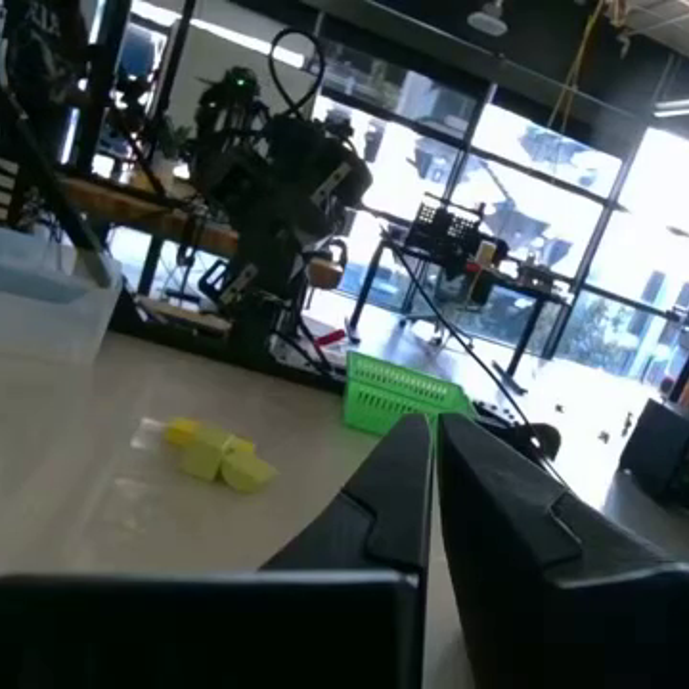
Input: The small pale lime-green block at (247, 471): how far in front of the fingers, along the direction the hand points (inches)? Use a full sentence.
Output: The along-axis distance from the fingertips to the small pale lime-green block at (247, 471) works out to 12.4 inches.
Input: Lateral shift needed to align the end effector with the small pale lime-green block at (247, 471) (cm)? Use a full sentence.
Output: Measured sideways from the fingers, the position of the small pale lime-green block at (247, 471) is 11.7 centimetres to the left.
